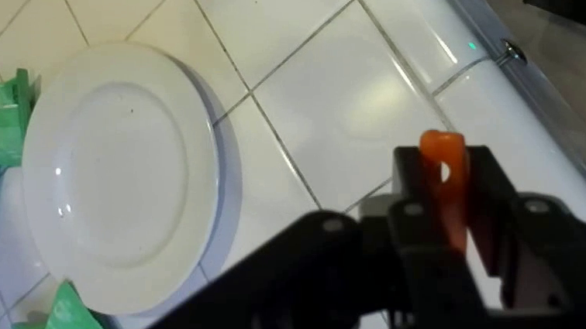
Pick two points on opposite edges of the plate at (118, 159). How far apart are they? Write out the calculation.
Real size ≈ 20.7 cm
Edges: (109, 44), (133, 313)
Size in pixels = √((133 − 109)² + (313 − 44)²) = 270 px
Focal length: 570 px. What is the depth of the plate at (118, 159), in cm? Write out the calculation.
Distance from the camera = focal length × real size / size in pixels = 570 × 20.7 / 270 = 43.7 cm
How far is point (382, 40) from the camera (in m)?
0.370
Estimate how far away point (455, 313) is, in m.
0.087
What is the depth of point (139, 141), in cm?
44.3
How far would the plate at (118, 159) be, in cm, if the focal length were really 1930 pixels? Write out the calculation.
Distance from the camera = focal length × real size / size in pixels = 1930 × 20.7 / 270 = 148.0 cm
